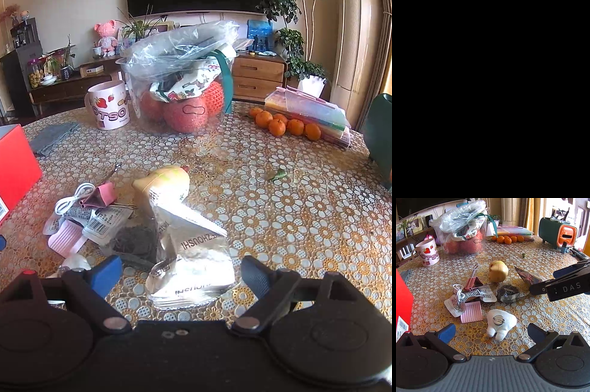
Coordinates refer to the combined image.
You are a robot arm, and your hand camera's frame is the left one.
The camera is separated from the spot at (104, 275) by 9.8 centimeters.
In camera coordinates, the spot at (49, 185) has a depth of 31.3 centimeters.
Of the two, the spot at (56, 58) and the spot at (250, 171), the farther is the spot at (56, 58).
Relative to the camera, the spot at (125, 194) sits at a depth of 29.2 centimeters.
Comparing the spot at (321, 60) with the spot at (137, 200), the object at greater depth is the spot at (321, 60).
